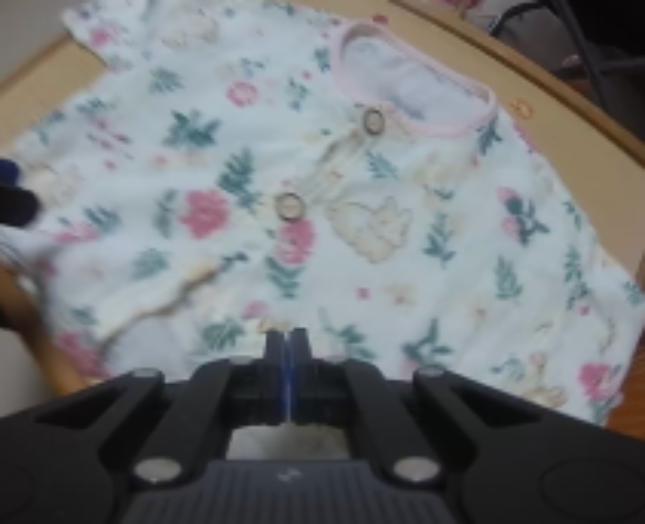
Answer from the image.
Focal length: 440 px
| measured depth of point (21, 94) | 11.1 inches |
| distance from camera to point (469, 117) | 10.9 inches |
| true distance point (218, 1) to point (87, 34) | 4.7 inches |
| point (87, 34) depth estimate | 11.9 inches |
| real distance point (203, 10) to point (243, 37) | 2.0 inches |
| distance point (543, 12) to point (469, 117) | 45.5 inches |
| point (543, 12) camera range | 41.3 inches |
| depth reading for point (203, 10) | 12.1 inches |
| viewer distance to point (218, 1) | 12.5 inches |
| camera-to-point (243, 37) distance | 11.8 inches |
